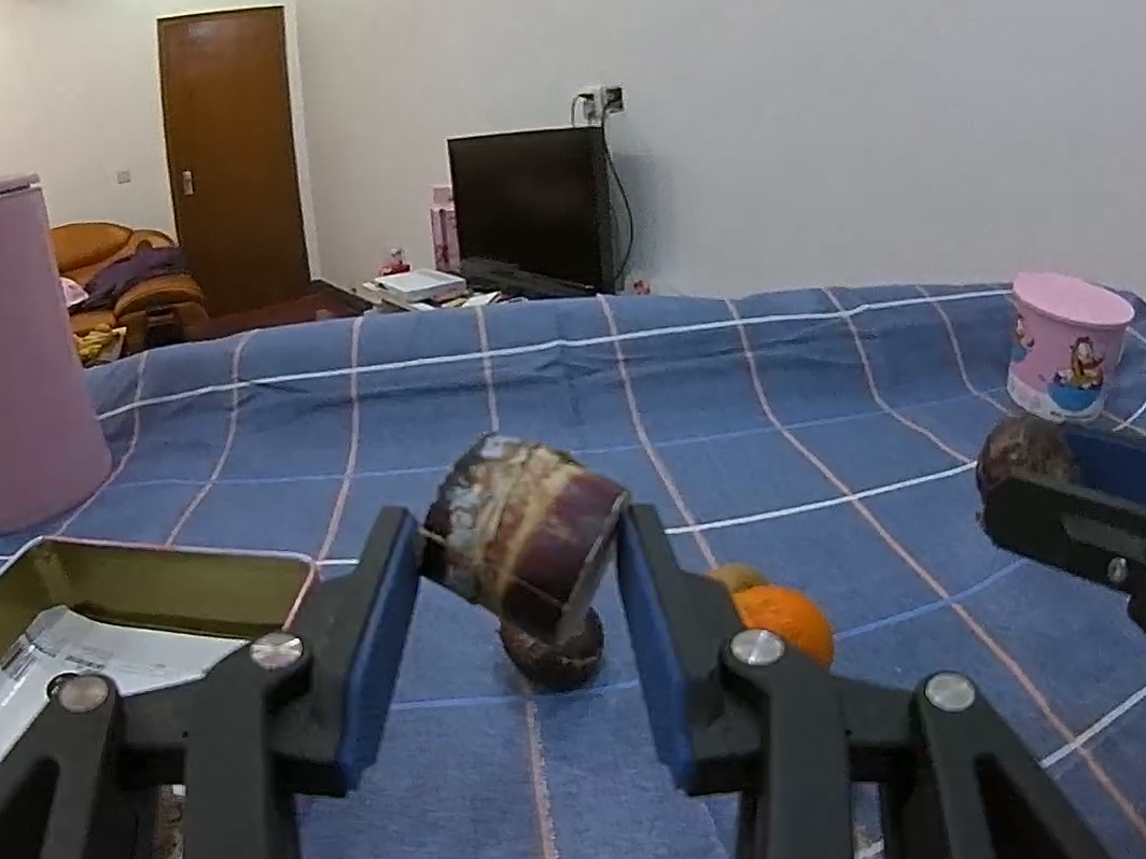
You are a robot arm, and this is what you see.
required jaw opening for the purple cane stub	32 mm
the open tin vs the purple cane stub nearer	The purple cane stub
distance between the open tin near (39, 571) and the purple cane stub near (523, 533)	253 mm
